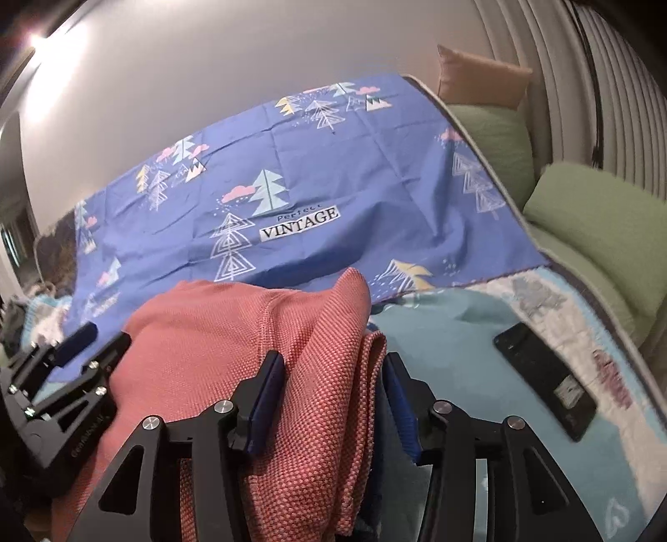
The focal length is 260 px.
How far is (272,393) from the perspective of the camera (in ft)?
0.284

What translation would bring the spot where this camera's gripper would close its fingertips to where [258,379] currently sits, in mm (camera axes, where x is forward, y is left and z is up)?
(-42, 29, 4)

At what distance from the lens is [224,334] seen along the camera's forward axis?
131mm

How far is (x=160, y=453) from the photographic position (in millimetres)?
49

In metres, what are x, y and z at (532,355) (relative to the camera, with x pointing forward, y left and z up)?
(0.214, -0.218, -0.070)

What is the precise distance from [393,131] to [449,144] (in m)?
0.156

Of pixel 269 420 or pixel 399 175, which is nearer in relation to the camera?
pixel 269 420

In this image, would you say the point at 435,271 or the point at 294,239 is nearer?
the point at 435,271

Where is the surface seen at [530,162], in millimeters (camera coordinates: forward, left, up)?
(622, -692, 454)

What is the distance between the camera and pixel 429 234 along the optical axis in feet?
1.584

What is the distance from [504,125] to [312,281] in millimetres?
844

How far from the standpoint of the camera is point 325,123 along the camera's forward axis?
1.918 feet

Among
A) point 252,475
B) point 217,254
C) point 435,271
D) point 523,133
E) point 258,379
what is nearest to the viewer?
point 252,475

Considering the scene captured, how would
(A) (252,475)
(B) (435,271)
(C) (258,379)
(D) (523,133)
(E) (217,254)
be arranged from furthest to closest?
(D) (523,133) > (E) (217,254) > (B) (435,271) > (C) (258,379) > (A) (252,475)

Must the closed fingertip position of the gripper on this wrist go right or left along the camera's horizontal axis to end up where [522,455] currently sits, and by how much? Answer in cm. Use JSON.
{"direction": "right", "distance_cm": 5.0}

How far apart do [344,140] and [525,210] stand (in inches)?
23.87

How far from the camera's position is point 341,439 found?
0.075m

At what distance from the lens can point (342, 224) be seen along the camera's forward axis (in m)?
0.501

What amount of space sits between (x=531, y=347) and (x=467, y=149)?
58.3 centimetres

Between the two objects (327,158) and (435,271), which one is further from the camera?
(327,158)

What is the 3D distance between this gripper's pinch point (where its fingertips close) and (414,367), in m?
0.124

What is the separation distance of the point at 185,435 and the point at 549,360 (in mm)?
322

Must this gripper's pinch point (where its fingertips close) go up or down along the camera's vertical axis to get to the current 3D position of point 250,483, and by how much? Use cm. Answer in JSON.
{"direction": "down", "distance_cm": 2.1}

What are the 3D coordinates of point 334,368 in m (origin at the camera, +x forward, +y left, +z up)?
(0.093, 0.000, -0.029)

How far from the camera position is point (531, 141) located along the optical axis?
2.104ft

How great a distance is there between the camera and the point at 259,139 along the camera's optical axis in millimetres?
584
